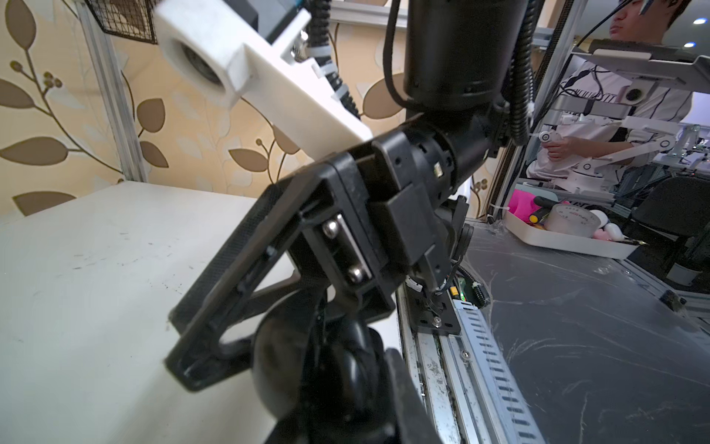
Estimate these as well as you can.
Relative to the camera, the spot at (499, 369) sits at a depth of 12.0in.
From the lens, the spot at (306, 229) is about 3.9in away.
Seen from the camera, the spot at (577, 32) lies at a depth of 19.8in.
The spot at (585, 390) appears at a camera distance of 11.6in.
